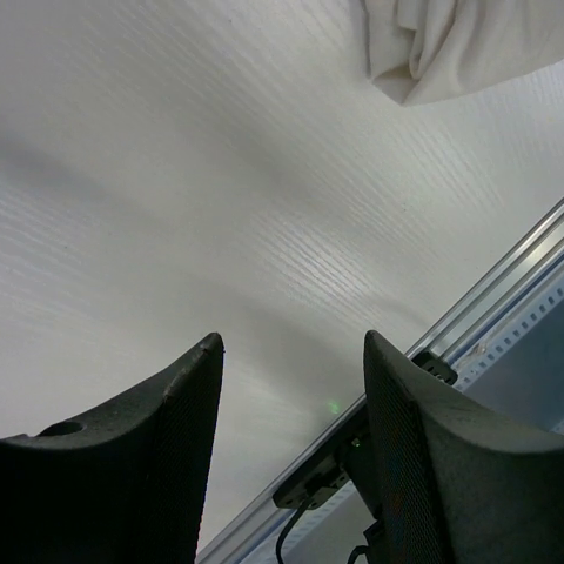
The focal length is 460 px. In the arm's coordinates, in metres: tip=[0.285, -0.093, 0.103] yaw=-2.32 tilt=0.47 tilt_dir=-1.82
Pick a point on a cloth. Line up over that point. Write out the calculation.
Cloth: pixel (435, 49)
Spot straight below the gripper: (206, 206)
Gap right in the image: about 0.103 m
Gap up in the image: about 0.064 m
Image right, in the arm's axes = (cos(yaw), sin(yaw)) = (cos(-2.32), sin(-2.32)) = (-0.681, -0.732)
Image up, in the arm's axes = (-sin(yaw), cos(yaw)) = (0.732, -0.681)
Move = gap right * image right + gap up * image up = 0.103 * (-0.681, -0.732) + 0.064 * (0.732, -0.681) = (-0.023, -0.119) m
New position = tip + move = (0.285, -0.093) + (-0.023, -0.119) = (0.262, -0.212) m
Length of the move = sqrt((-0.023)^2 + (-0.119)^2) = 0.121 m
Already lined up (within 0.02 m)? 0.121 >= 0.02, so no
